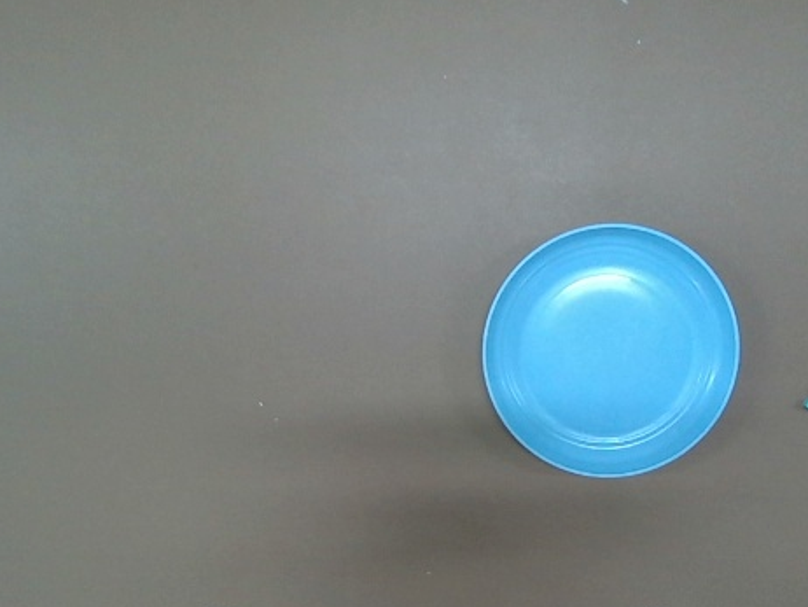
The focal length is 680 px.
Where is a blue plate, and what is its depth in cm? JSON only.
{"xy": [612, 333], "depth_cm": 53.9}
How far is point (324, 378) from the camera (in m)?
0.56
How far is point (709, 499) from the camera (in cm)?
56.2
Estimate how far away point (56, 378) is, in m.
0.57
